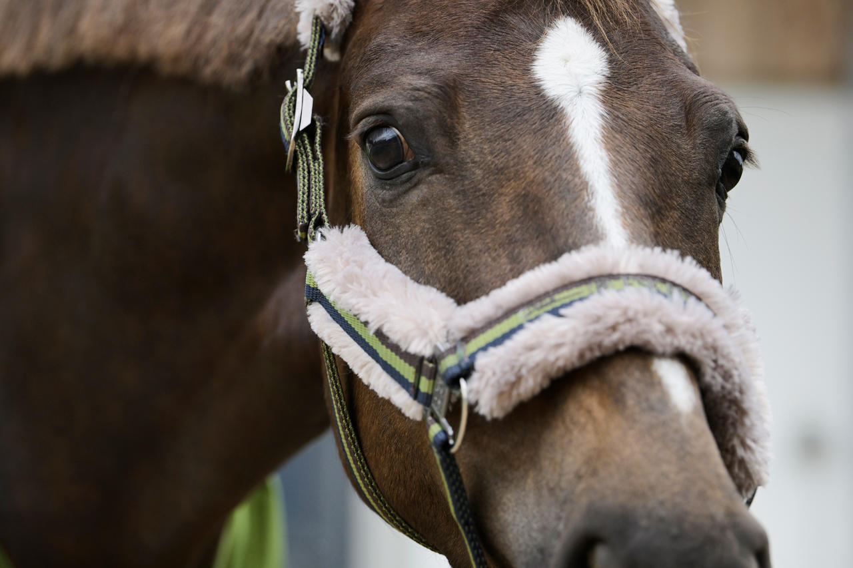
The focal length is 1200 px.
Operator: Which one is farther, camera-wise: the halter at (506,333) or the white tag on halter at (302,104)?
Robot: The white tag on halter is deeper.
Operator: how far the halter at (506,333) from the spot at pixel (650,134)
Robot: ~173 millimetres
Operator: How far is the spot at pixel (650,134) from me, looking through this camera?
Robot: Estimated at 796 millimetres.
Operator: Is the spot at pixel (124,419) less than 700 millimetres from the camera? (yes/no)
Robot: No.
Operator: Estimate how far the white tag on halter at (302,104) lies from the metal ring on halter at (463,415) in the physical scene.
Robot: I get 296 millimetres.
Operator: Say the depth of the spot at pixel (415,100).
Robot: That's 814 millimetres.
